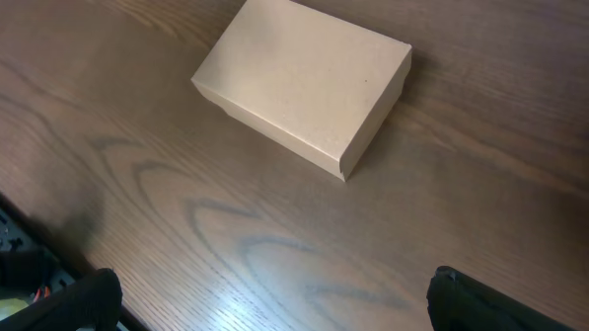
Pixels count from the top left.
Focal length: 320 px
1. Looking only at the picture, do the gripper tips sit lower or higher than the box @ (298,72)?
Lower
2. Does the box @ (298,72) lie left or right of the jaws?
Right
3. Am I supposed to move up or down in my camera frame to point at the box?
Up
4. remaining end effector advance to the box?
0.272 m
